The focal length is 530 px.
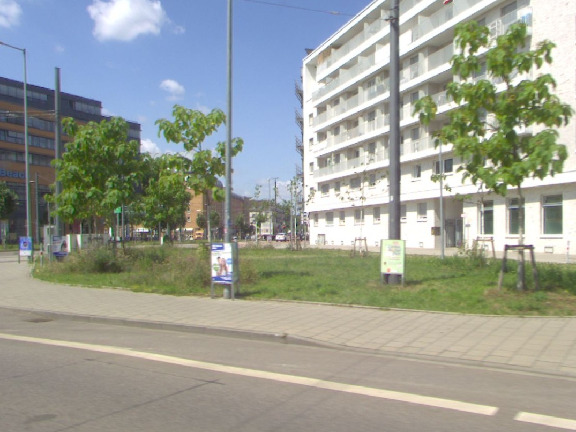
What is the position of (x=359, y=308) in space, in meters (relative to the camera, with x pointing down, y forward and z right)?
(1.79, 10.41, 1.45)

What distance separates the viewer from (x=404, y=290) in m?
13.2

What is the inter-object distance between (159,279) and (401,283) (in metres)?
6.54

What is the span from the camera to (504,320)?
8803mm

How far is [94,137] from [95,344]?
44.8 ft

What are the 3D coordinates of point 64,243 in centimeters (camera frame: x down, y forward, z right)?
(130, 2607, -1064)

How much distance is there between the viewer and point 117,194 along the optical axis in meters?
20.1

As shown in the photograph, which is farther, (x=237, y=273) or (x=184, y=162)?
(x=184, y=162)

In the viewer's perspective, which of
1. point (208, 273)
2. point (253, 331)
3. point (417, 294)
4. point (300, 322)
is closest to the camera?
point (253, 331)

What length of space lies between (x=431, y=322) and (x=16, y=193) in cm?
5100

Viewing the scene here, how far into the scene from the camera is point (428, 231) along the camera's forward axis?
40.6m

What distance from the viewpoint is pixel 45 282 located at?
16.3m

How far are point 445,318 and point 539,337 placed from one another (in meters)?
2.00

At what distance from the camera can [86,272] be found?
60.9 feet

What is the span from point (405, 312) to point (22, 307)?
27.5 ft

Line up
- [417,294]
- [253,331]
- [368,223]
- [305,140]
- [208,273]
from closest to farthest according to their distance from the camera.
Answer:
1. [253,331]
2. [417,294]
3. [208,273]
4. [368,223]
5. [305,140]

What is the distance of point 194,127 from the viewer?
1625 cm

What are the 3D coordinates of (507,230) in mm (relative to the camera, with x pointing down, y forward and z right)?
(901, 32566, 13994)

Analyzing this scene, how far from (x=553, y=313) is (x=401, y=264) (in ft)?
15.9

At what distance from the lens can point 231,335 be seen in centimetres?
866

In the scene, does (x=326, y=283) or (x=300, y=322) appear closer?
(x=300, y=322)

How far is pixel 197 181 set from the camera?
1623 cm

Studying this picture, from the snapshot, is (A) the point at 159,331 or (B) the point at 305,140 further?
(B) the point at 305,140
